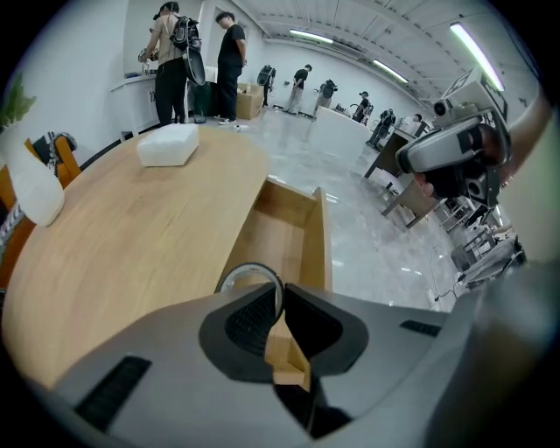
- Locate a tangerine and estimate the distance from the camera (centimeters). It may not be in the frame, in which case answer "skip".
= skip
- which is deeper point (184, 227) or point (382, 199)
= point (382, 199)
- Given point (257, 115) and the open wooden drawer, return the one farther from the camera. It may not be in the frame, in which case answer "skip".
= point (257, 115)
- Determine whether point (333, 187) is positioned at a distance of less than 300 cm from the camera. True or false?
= true
